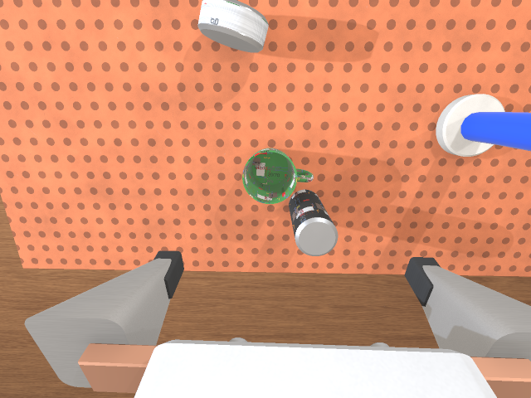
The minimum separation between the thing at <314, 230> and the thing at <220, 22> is 209 millimetres.
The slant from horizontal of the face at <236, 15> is 11 degrees.
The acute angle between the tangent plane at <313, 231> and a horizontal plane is 0 degrees.
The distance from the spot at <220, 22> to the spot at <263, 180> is 223 millimetres.
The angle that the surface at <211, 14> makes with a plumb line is 62 degrees.
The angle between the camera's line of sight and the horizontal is 72 degrees.
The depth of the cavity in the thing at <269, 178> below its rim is 74 millimetres.
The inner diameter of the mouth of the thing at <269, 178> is 71 millimetres.
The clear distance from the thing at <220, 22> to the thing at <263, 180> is 126 millimetres.
